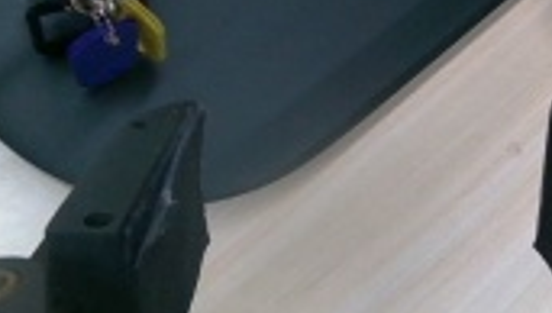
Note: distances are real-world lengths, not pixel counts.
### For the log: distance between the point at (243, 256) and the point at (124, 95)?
6.9 cm

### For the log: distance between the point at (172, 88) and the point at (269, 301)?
8.1 cm

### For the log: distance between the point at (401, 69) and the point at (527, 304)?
10.3 cm

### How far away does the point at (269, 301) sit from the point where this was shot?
24.6 cm

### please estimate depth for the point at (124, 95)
24.2 cm

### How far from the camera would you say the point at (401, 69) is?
26.9 cm

